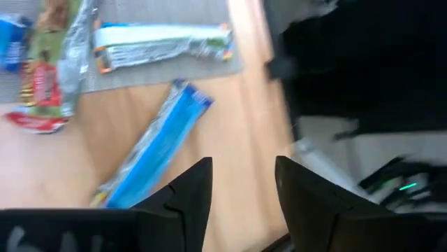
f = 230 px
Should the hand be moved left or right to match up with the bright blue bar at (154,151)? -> Left
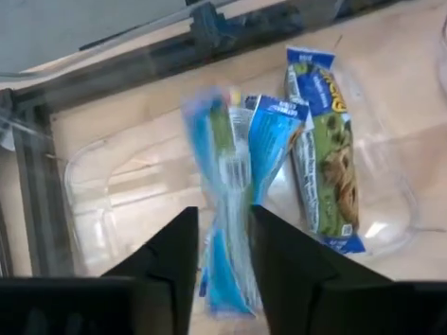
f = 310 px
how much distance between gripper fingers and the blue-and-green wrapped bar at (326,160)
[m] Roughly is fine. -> 0.10 metres
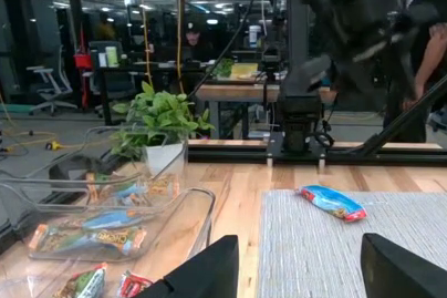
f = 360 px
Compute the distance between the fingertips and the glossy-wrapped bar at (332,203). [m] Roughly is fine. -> 0.44 metres
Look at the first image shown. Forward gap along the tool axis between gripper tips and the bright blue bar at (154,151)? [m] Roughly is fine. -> 0.08 metres
